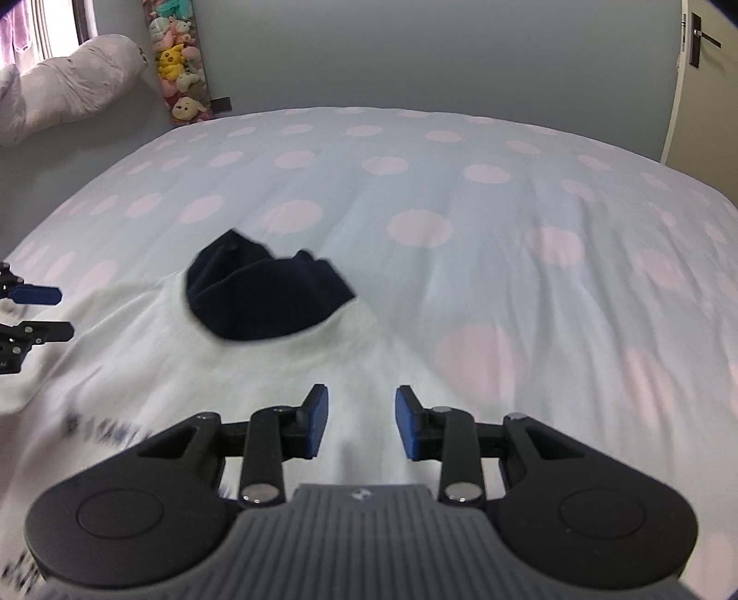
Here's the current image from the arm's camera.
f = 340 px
Prompt: farther from camera: point (611,260) or the bed located at (461,208)?
A: point (611,260) B: the bed located at (461,208)
Response: B

Prompt: I want the depth gap: how far behind point (464,314) is point (193,79)?
A: 1110 mm B: 2083 mm
Response: A

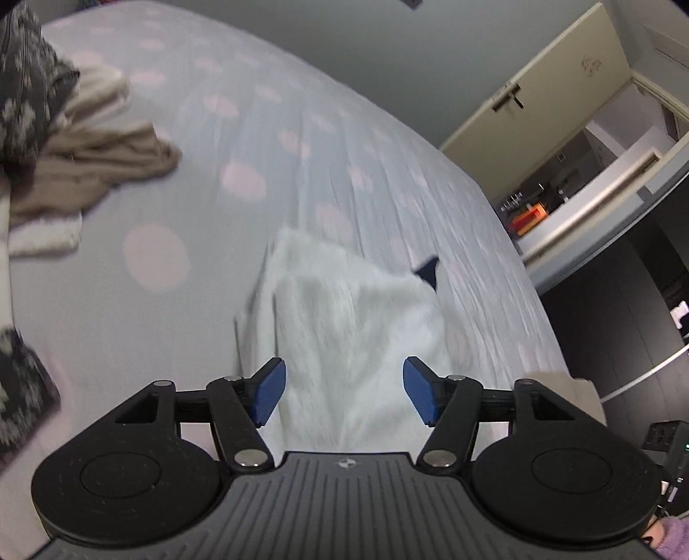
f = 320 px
Prompt: farther from camera: point (168,359) or point (449,353)?
A: point (449,353) B: point (168,359)
Response: A

Prompt: I want the depth gap: how far behind point (291,29) is point (358,79)?
A: 293 mm B: 424 mm C: 616 mm
Response: A

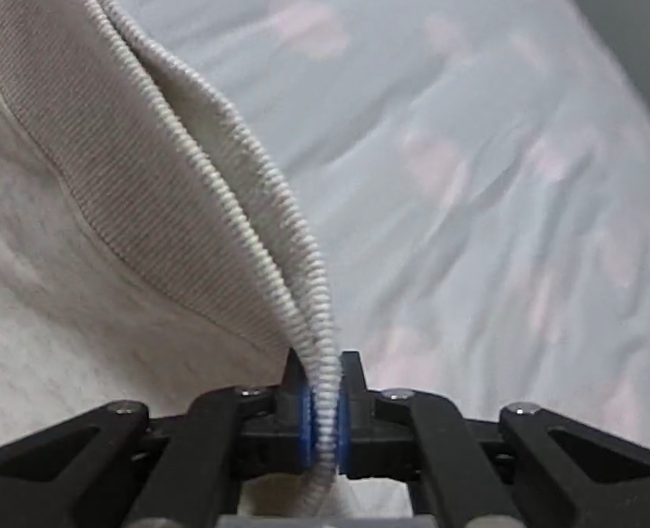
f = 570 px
Prompt: farther from camera: point (574,178) or point (294,55)?
A: point (294,55) B: point (574,178)
Response: B

Prompt: I want the depth gap: how far behind point (431,322) is point (542,334)?
A: 40 mm B: 73 mm C: 132 mm
Response: B

